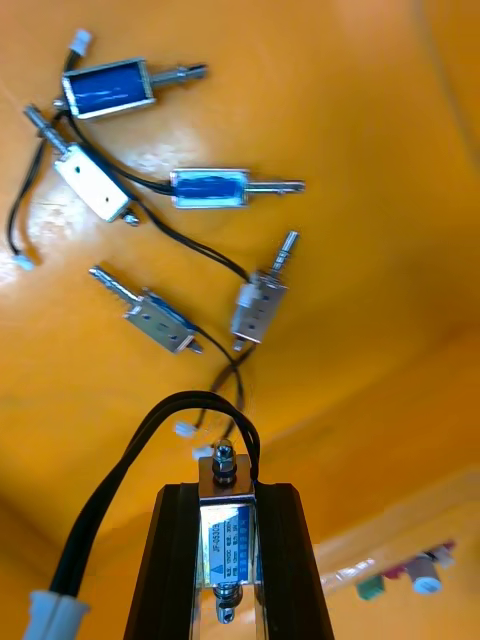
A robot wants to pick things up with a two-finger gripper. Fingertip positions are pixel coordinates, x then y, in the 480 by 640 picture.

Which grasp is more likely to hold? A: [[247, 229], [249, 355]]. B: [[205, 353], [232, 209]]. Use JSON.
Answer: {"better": "A", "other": "blocked"}

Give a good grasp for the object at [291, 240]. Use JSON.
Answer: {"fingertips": [[245, 220], [252, 357]]}

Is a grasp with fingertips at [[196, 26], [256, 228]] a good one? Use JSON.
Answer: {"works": true}

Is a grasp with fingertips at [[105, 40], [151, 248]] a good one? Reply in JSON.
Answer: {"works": true}

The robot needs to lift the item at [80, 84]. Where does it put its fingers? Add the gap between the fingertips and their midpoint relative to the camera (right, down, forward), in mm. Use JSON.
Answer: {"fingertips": [[128, 27], [199, 236]], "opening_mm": 82, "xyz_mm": [-26, -69, 159]}

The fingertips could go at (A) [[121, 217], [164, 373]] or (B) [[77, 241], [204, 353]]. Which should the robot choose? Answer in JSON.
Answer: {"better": "B", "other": "blocked"}

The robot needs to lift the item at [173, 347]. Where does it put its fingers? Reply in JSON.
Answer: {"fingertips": [[120, 330], [170, 274]]}

